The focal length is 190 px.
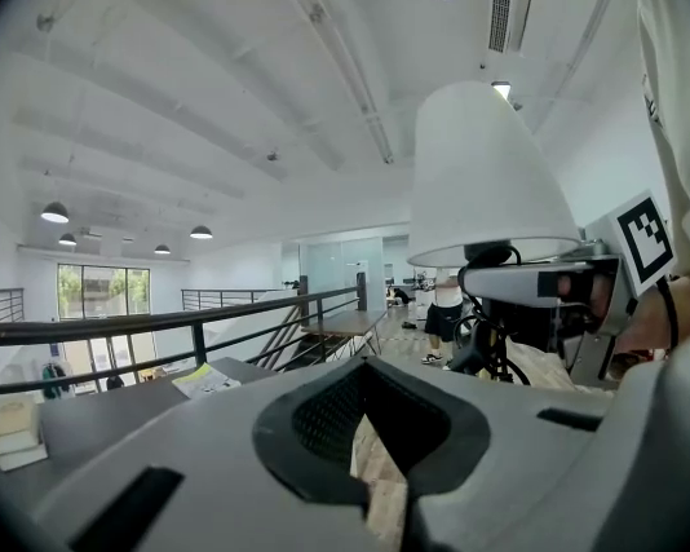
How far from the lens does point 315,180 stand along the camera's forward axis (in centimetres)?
433.2

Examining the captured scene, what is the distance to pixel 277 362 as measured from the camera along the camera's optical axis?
346.4 cm

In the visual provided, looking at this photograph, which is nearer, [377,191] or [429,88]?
[429,88]

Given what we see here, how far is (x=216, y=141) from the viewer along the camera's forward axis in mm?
2812

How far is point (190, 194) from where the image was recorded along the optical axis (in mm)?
4319

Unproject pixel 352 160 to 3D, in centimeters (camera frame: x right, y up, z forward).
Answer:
(12.8, 249.1, 381.1)

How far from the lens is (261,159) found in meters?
3.590

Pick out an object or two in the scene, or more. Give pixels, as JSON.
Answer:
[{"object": "shade", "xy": [494, 172]}]

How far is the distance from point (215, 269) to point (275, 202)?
133.24 inches

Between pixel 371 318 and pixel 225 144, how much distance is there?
3.982 metres

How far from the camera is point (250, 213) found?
5.176 meters

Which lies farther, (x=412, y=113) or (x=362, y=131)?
(x=362, y=131)

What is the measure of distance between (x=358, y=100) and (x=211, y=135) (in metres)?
2.629

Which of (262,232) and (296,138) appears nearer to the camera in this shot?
(296,138)

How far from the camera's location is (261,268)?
209.29 inches

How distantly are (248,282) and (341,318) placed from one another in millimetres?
4241

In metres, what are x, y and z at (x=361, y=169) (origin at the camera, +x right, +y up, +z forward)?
(0.332, 2.321, 3.899)

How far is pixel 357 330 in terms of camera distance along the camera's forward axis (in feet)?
5.752
